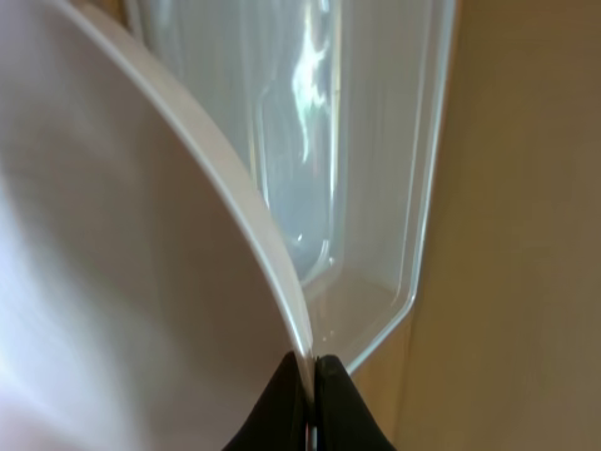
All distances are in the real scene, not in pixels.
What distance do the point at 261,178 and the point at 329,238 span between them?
134 millimetres

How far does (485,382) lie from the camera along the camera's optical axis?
674mm

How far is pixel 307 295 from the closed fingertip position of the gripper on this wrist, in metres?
0.35

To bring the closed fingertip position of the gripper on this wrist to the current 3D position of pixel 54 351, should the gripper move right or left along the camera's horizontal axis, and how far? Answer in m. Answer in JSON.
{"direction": "left", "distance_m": 0.087}

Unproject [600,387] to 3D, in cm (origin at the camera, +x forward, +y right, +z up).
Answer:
(54.2, 41.5, -22.4)

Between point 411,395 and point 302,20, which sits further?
point 411,395

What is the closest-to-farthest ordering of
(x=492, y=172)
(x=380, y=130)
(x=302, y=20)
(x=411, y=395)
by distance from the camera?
(x=302, y=20) → (x=380, y=130) → (x=492, y=172) → (x=411, y=395)

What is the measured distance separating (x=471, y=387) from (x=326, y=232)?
46.3cm

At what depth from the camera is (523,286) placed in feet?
1.88

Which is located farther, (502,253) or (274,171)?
(502,253)

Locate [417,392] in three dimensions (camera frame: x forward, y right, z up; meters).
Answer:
(0.794, 0.232, -0.331)

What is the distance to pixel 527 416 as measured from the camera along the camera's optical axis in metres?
0.64

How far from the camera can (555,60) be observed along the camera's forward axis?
459mm

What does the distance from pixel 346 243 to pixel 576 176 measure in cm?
29.7

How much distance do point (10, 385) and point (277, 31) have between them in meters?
0.28

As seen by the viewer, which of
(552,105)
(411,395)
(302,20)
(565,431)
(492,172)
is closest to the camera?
(302,20)

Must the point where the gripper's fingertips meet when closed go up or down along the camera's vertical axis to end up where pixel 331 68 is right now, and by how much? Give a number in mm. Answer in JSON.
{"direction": "up", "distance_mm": 175}

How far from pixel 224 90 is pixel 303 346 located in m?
0.25

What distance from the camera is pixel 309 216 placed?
411 millimetres

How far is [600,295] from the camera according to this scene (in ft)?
1.66

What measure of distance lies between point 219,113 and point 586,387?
61.6cm

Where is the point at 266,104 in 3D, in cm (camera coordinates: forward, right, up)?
(32.3, -2.7, 9.6)

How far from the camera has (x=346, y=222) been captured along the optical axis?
0.45 m

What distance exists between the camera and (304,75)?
13.53 inches

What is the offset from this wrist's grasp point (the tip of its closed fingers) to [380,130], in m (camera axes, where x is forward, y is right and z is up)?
(0.287, 0.073, 0.123)

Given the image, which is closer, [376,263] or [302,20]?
[302,20]

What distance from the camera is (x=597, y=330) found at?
20.51 inches
